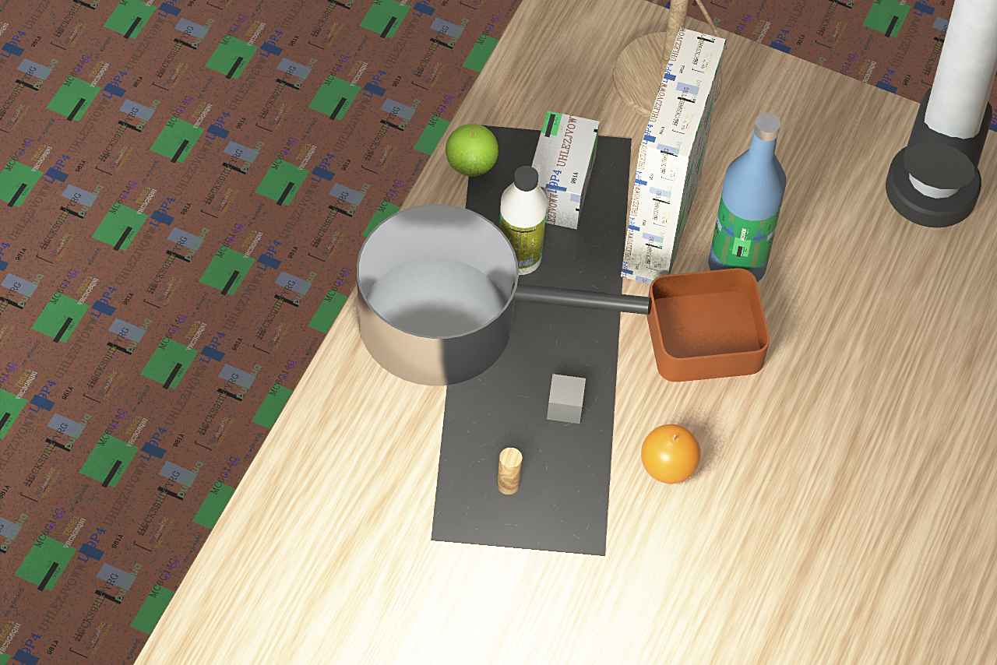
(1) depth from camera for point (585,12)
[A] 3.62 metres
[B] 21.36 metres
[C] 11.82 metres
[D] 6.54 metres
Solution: A
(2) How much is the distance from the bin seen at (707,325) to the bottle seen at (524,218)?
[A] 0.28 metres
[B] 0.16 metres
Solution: A
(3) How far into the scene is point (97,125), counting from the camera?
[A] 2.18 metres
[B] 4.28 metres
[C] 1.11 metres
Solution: B
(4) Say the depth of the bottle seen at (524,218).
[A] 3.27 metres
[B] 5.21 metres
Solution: A
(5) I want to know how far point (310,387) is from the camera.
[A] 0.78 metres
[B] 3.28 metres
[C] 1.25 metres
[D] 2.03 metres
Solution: B
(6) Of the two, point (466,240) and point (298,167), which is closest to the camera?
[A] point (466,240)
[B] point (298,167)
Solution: A
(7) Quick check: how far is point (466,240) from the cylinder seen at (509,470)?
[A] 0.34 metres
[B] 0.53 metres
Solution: A
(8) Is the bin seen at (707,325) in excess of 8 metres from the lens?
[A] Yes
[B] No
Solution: B
